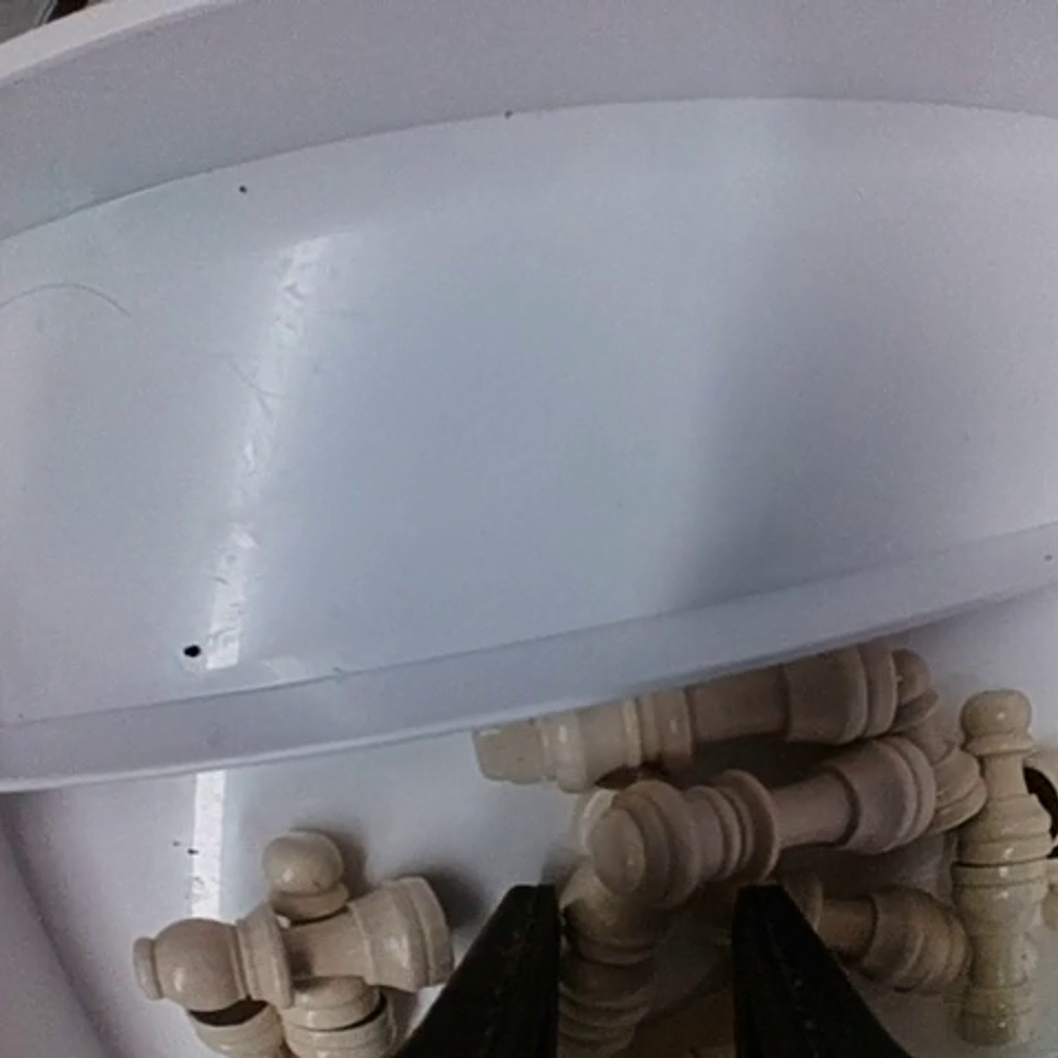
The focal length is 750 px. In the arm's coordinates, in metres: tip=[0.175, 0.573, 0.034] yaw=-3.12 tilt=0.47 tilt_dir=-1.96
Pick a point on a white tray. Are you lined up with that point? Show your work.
White tray: pixel (583, 397)
Where the gripper would land: (649, 924)
Offset right in the image ≈ -0.005 m
Offset up in the image ≈ 0.072 m
Image right, in the arm's axes = (cos(yaw), sin(yaw)) = (cos(-3.12), sin(-3.12)) = (-1.000, -0.022)
Image up, in the arm's axes = (-sin(yaw), cos(yaw)) = (0.022, -1.000)
Move = offset right × image right + offset up × image up = -0.005 × (-1.000, -0.022) + 0.072 × (0.022, -1.000) = (0.007, -0.072) m
New position = tip + move = (0.175, 0.573) + (0.007, -0.072) = (0.182, 0.501) m
Distance to move = √(0.007² + (-0.072)²) = 0.072 m
Lined up (within 0.02 m)? 0.072 ≥ 0.02, so no
